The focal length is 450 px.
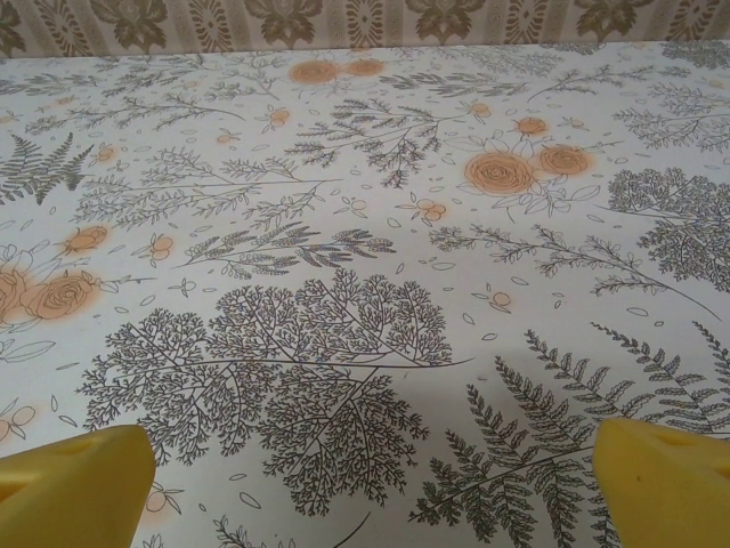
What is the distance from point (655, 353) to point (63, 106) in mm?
417

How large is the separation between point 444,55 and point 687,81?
178 mm

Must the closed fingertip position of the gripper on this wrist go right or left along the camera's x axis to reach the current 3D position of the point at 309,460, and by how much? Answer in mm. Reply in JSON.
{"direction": "left", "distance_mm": 23}

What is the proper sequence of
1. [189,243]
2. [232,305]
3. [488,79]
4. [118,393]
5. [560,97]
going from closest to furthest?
[118,393], [232,305], [189,243], [560,97], [488,79]

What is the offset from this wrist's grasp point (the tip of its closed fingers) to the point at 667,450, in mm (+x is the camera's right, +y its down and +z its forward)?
(49, -6, -19)

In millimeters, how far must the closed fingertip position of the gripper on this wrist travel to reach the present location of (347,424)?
80

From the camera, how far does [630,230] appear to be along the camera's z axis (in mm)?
228

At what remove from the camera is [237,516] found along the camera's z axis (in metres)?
0.150

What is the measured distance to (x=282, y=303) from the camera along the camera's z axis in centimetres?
20.8

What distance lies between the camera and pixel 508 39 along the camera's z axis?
0.404 m

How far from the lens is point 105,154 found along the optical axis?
0.293 metres

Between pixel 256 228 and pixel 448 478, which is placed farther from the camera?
pixel 256 228

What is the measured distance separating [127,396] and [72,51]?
41.1cm

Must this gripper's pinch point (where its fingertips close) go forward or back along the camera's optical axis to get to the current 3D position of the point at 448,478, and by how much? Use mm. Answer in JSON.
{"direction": "forward", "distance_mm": 62}

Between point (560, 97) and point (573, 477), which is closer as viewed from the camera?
point (573, 477)

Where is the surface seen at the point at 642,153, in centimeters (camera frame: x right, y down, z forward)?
(16.7, -7.3, 26.8)

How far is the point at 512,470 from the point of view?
15.6cm

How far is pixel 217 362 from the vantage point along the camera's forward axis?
18.9 centimetres

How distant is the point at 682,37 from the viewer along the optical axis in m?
0.390

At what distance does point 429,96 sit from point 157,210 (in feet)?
0.657

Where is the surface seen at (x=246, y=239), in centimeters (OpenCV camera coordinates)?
(-6.4, -1.8, 23.6)

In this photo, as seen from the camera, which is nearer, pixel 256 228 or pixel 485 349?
pixel 485 349

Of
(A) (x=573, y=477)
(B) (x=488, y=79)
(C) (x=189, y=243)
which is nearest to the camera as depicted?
(A) (x=573, y=477)

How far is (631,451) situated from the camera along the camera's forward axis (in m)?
0.082

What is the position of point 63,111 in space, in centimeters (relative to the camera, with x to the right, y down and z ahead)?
(-23.1, -12.3, 33.3)

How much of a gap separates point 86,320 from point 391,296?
0.143 metres

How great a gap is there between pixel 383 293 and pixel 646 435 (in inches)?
5.38
